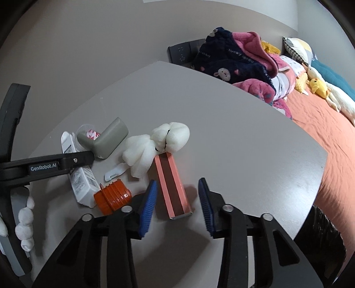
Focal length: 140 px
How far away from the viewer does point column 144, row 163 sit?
Roughly 12.9 cm.
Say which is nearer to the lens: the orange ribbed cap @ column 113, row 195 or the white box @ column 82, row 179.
The orange ribbed cap.
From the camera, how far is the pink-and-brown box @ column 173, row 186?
Roughly 11.8 cm.
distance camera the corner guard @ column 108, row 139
Roughly 15.9 cm.
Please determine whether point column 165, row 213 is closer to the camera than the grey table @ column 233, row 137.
Yes.
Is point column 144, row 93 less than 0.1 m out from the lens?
No.
